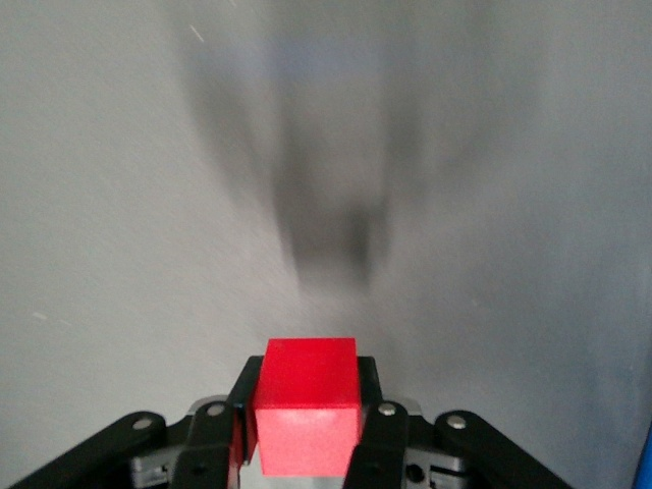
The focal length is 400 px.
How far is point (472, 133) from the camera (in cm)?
16.4
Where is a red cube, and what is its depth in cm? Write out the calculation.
Pixel: (307, 399)
Edges: (254, 407), (361, 407)
Span in pixels = 361 − 254 = 107 px
True span ≈ 3.4 cm
Distance from the camera = focal length × true span / span in pixels = 400 × 3.4 / 107 = 12.7 cm
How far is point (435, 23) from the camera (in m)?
0.146
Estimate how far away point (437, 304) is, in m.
0.208
